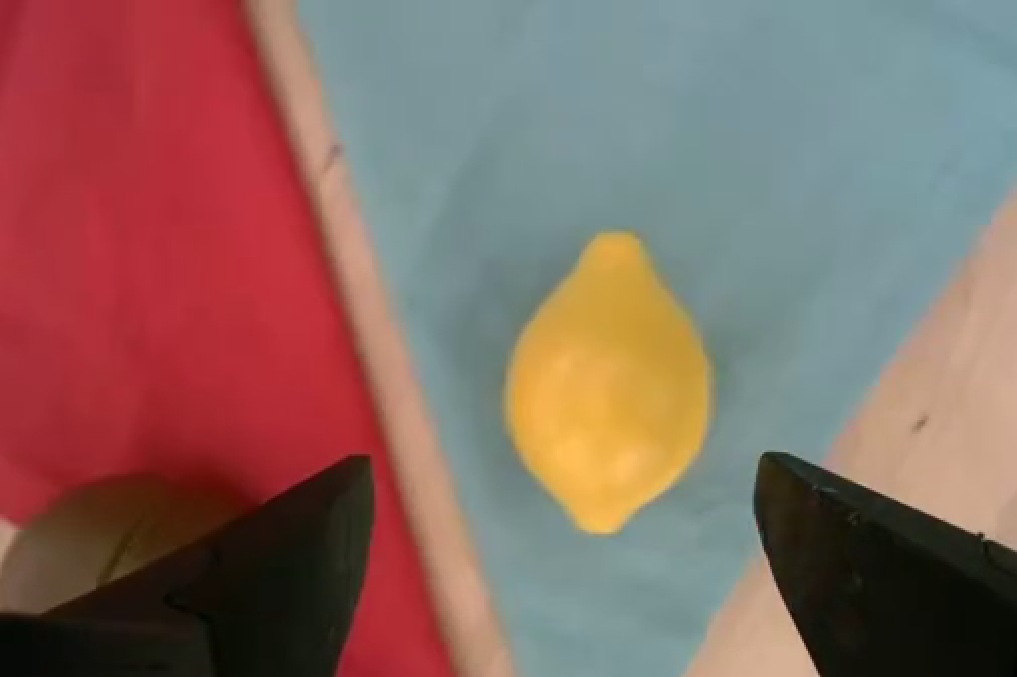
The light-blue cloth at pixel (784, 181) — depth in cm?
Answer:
14.6 cm
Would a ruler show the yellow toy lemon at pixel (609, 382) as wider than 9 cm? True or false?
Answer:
False
